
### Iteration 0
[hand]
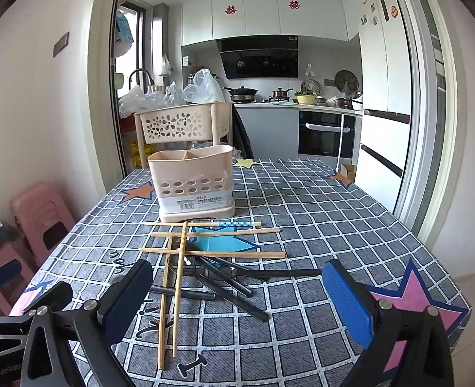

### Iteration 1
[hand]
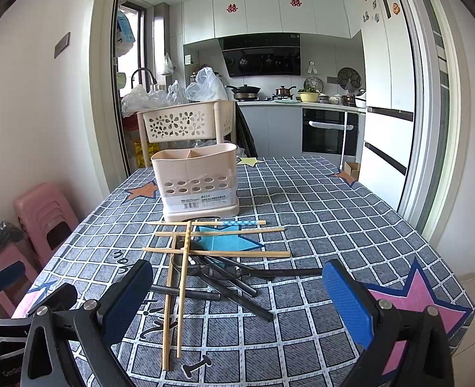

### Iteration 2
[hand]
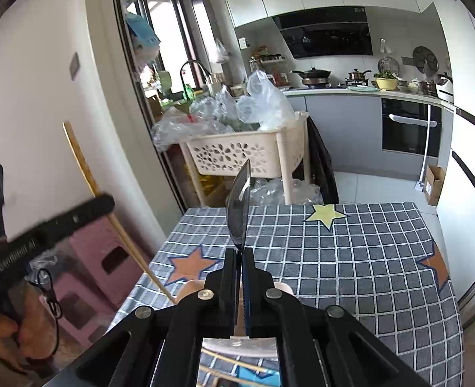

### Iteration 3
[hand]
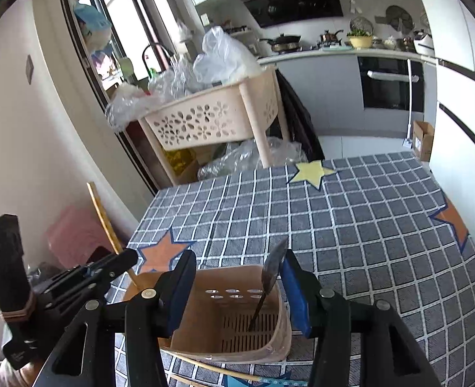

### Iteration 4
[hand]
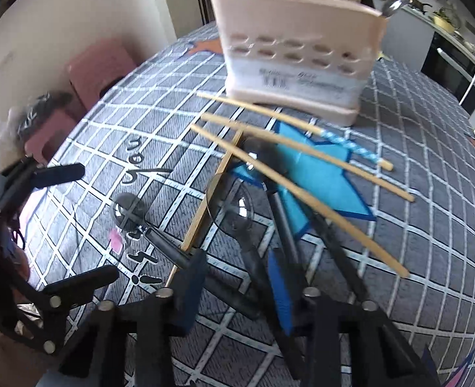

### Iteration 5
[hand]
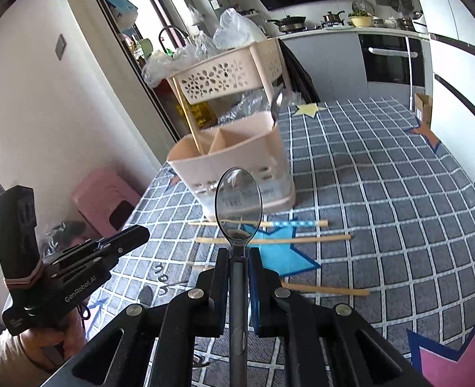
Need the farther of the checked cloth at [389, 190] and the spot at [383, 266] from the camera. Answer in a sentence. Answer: For the checked cloth at [389, 190] versus the spot at [383, 266], the deeper object is the checked cloth at [389, 190].
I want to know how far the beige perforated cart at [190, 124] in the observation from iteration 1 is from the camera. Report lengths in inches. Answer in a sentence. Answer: From the lens, the beige perforated cart at [190, 124] in the observation from iteration 1 is about 29 inches away.
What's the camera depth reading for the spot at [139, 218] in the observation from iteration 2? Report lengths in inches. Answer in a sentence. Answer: From the lens, the spot at [139, 218] in the observation from iteration 2 is about 34 inches away.
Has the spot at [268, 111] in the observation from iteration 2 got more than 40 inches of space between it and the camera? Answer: no
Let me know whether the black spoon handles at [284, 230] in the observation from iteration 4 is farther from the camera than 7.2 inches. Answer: no
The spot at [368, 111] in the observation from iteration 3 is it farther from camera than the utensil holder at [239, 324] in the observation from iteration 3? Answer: yes
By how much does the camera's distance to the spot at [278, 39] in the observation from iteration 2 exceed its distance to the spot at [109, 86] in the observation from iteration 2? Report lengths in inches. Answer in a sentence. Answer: Along the optical axis, the spot at [278, 39] in the observation from iteration 2 lies beyond the spot at [109, 86] in the observation from iteration 2 by 45 inches.
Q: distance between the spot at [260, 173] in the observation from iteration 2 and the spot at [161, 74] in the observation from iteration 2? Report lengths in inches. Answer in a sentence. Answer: Measured in 3D, the distance from the spot at [260, 173] in the observation from iteration 2 to the spot at [161, 74] in the observation from iteration 2 is 42 inches.
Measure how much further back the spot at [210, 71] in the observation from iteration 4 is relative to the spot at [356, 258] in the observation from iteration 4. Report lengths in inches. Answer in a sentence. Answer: The depth of the spot at [210, 71] in the observation from iteration 4 exceeds that of the spot at [356, 258] in the observation from iteration 4 by 5 inches.
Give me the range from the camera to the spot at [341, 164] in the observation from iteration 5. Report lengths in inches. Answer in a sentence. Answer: The spot at [341, 164] in the observation from iteration 5 lies at roughly 13 inches from the camera.
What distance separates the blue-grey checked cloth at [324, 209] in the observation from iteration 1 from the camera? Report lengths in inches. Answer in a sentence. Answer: The blue-grey checked cloth at [324, 209] in the observation from iteration 1 appears at a camera distance of 15 inches.
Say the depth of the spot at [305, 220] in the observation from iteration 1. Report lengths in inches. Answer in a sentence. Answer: The estimated depth of the spot at [305, 220] in the observation from iteration 1 from the camera is 14 inches.
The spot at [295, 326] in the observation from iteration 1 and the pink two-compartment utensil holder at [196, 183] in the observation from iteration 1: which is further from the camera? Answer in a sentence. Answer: Measured from the camera, the farther of the spot at [295, 326] in the observation from iteration 1 and the pink two-compartment utensil holder at [196, 183] in the observation from iteration 1 is the pink two-compartment utensil holder at [196, 183] in the observation from iteration 1.
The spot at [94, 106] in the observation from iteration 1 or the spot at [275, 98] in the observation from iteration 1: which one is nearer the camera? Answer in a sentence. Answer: Comparing the spot at [94, 106] in the observation from iteration 1 with the spot at [275, 98] in the observation from iteration 1, the nearer to the camera is the spot at [94, 106] in the observation from iteration 1.
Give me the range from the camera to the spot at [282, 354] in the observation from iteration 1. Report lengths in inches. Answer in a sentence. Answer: From the lens, the spot at [282, 354] in the observation from iteration 1 is about 6 inches away.
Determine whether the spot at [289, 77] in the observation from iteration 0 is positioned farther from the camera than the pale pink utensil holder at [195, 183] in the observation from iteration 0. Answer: yes
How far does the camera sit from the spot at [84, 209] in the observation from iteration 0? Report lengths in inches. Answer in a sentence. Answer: The distance between the lens and the spot at [84, 209] in the observation from iteration 0 is 33 inches.
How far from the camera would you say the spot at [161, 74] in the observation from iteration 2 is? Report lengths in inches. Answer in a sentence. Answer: The scene depth at the spot at [161, 74] in the observation from iteration 2 is 44 inches.
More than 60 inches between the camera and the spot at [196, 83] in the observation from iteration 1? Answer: no
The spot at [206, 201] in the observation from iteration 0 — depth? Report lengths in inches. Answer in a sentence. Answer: Along the camera's viewing axis, the spot at [206, 201] in the observation from iteration 0 is 15 inches out.
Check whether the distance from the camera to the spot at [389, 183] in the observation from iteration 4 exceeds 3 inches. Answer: yes
